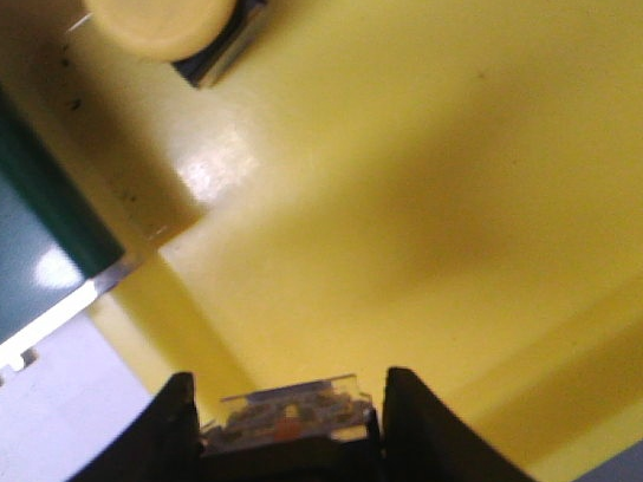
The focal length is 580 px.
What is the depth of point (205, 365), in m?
0.227
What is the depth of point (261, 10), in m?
0.192
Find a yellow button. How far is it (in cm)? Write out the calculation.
Position in the image: (163, 24)
Edge pixels: (97, 24), (226, 24)
Apparent span = 226 - 97 = 129 px
Actual span ≈ 3.1 cm
Depth = focal length · actual span / apparent span = 580 · 3.1 / 129 = 13.9 cm
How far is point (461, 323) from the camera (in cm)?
23.3
